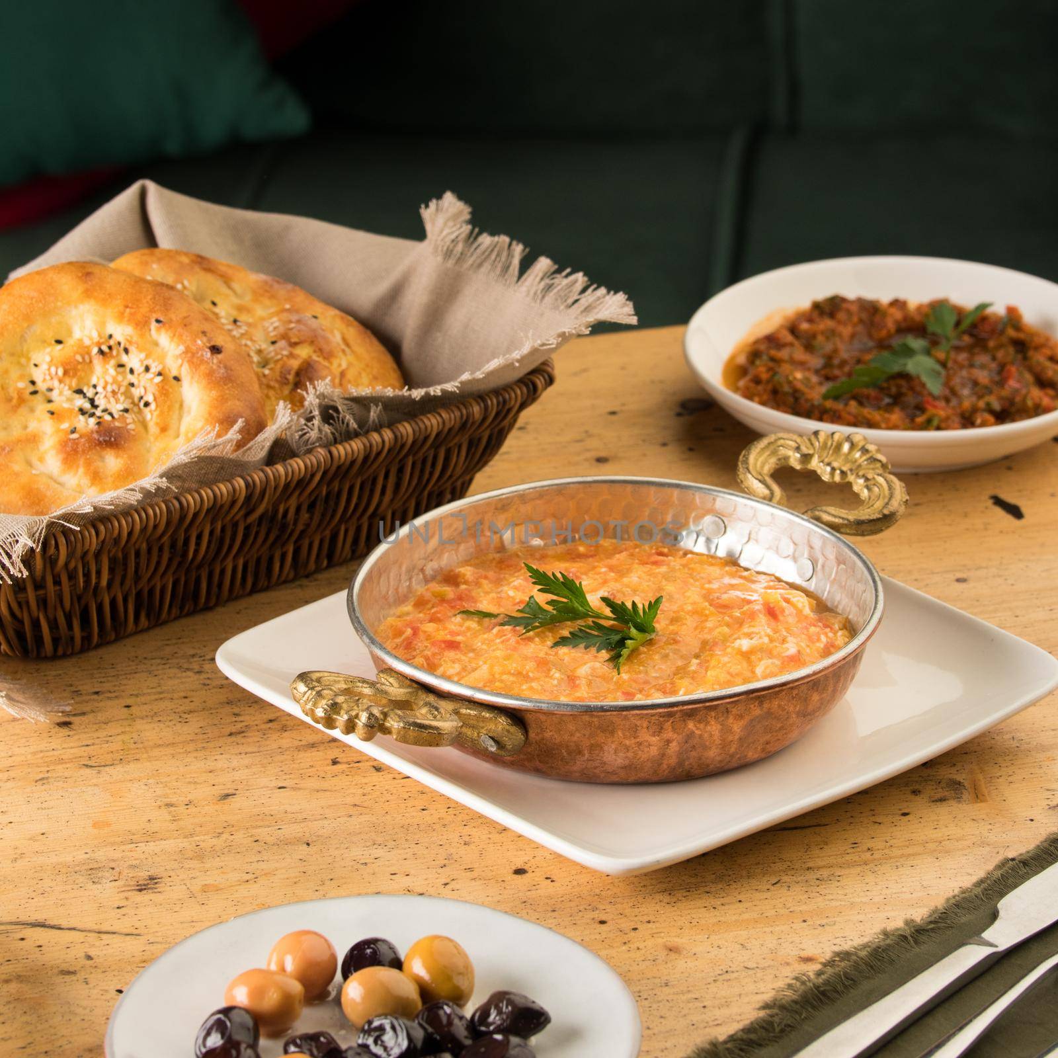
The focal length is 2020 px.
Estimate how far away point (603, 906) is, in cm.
64.6
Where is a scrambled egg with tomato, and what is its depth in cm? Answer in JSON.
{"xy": [672, 664], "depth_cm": 67.6}
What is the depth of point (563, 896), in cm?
65.0
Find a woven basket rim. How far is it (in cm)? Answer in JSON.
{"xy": [299, 463], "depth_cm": 76.9}
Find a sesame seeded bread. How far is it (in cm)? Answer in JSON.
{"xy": [274, 326], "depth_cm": 86.6}
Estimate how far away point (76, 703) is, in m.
0.760
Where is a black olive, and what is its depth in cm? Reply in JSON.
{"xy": [510, 1015], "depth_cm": 55.7}
